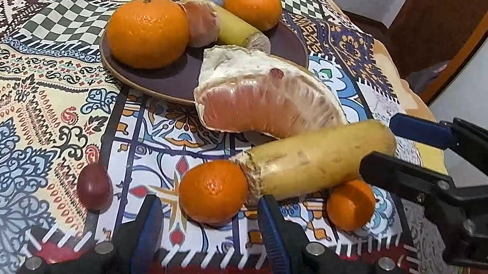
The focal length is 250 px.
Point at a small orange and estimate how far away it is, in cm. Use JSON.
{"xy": [213, 192], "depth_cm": 11.8}
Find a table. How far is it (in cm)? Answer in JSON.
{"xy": [8, 104], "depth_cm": 14.7}
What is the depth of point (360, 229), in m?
0.139
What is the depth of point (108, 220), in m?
0.123
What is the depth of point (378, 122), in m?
0.138
